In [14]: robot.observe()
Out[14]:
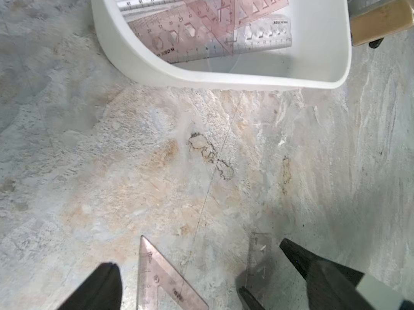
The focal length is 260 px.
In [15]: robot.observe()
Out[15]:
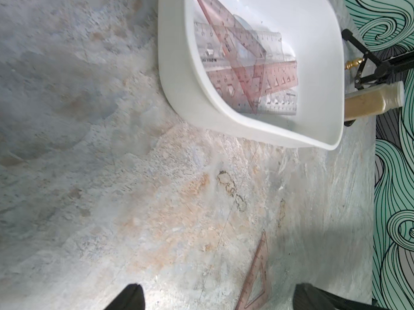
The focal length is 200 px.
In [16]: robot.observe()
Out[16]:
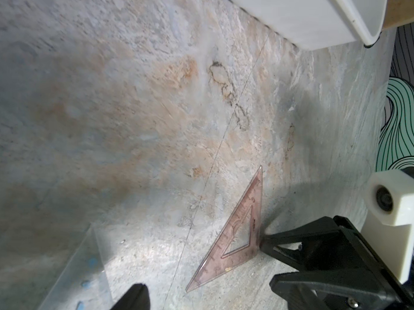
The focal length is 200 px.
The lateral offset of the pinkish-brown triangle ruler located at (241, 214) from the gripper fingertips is 2.1 cm to the right.
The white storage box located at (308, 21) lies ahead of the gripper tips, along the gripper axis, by 12.2 cm.
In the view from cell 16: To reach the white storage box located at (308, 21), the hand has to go right.
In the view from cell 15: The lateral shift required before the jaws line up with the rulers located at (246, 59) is 3.1 cm to the right.
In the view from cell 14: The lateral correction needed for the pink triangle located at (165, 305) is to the left.
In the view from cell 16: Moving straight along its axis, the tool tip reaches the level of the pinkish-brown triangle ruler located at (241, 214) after 8.9 cm.
